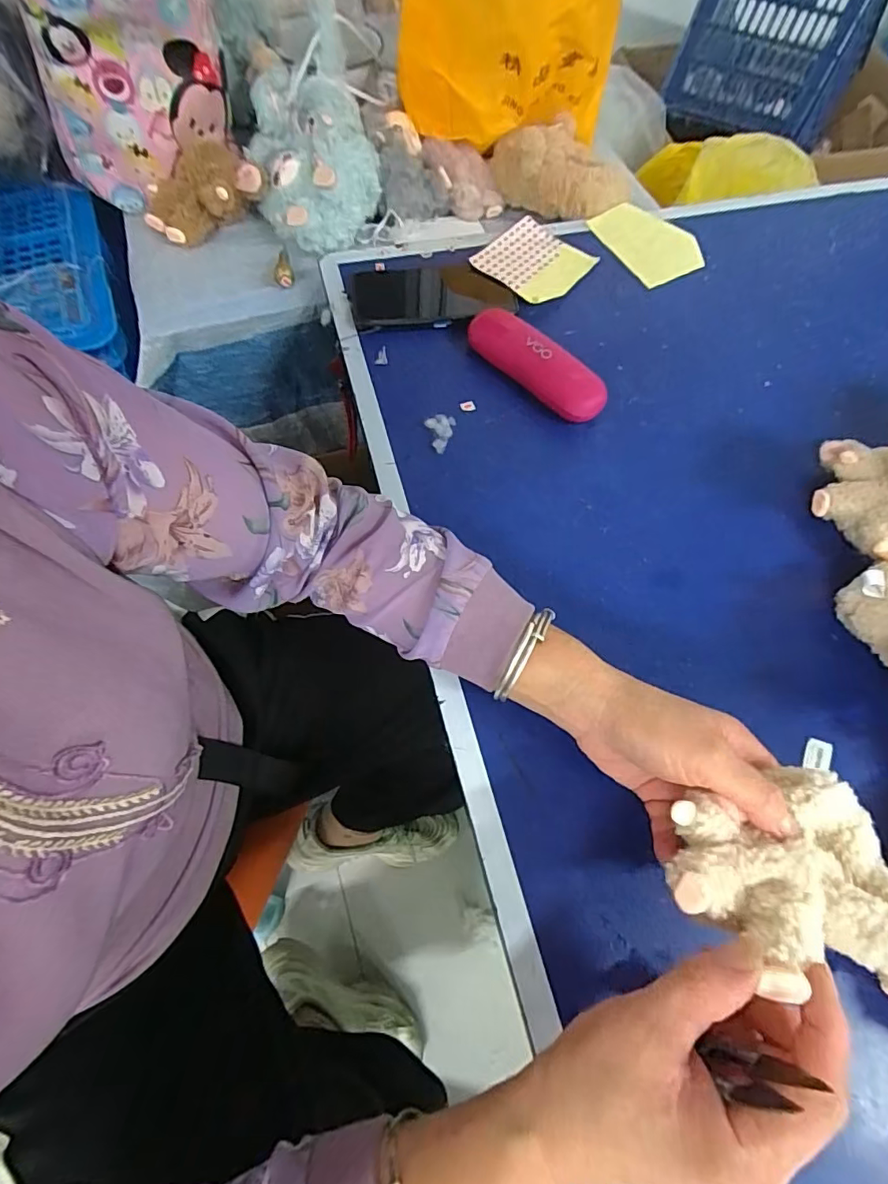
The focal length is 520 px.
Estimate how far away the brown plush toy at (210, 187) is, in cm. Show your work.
Edge pixels: (236, 145), (167, 240)
Actual span parallel to the image plane ≈ 13.2 cm
Span in the image = √((236 − 167)² + (240 − 145)²) = 117 px
Distance = focal length × actual span / span in the image = 520 × 13.2 / 117 = 58.7 cm
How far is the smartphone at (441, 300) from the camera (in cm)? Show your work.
Edge pixels: (349, 302), (514, 297)
Actual span parallel to the image plane ≈ 17.1 cm
Span in the image = √((514 − 349)² + (302 − 297)²) = 165 px
Distance = focal length × actual span / span in the image = 520 × 17.1 / 165 = 53.9 cm
